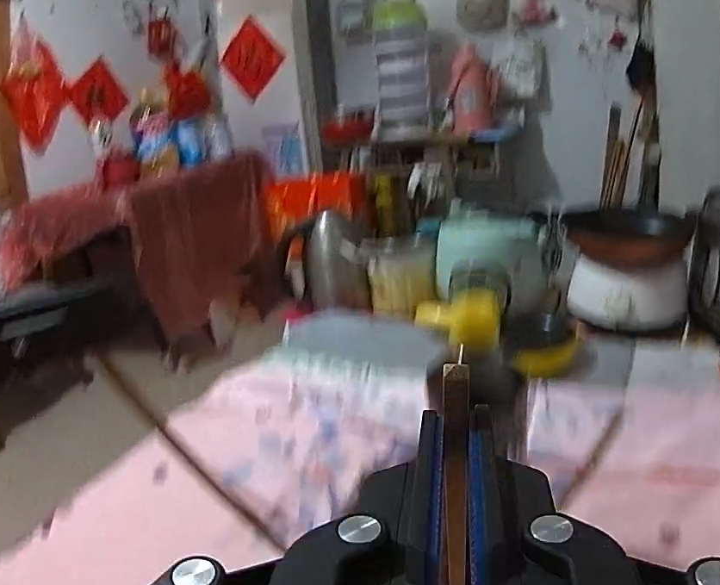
How far away from the viewer does pixel <586, 330> sit? Reply in plain English. Measured from the camera, pixel <586, 330> is 2.8 feet away.
Need depth of pixel <510, 25> from the camera. Reply in plain English. Along the camera's viewing axis, pixel <510, 25> is 7.1 feet out.
Between pixel <34, 85> and pixel <420, 49>, what's the distance? Reply in plain English. From pixel <34, 85> to pixel <420, 49> it is 6.1 feet.
Tell me how far into the scene pixel <257, 267> sits, measured from the camera. Reply in plain English. By my estimate, pixel <257, 267> is 7.7 feet from the camera.
